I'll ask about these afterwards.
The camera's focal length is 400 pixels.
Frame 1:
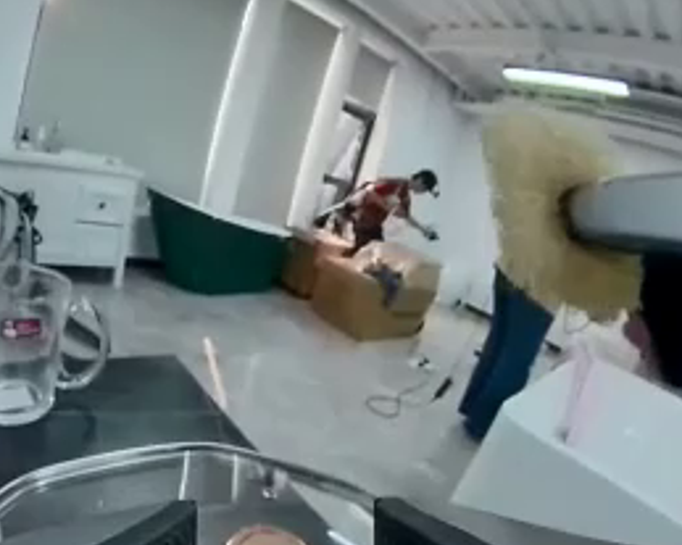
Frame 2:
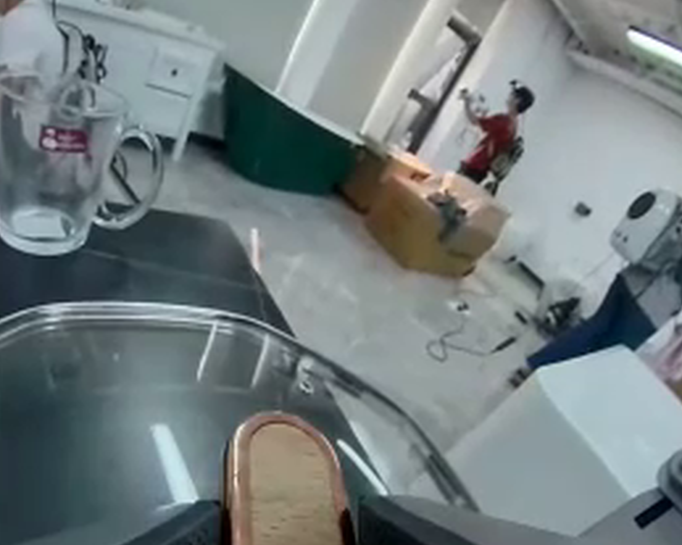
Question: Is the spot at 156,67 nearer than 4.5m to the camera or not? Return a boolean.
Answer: true

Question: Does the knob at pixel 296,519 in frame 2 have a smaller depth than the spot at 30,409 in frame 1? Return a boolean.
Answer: true

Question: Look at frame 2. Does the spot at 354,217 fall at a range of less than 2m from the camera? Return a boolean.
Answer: false

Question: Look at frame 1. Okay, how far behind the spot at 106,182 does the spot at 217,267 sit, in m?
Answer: about 0.64m

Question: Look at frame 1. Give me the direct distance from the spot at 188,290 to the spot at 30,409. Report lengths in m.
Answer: about 2.65m

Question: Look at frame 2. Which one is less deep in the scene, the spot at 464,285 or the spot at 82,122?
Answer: the spot at 82,122

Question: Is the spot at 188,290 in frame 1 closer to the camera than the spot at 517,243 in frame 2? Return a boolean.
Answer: true

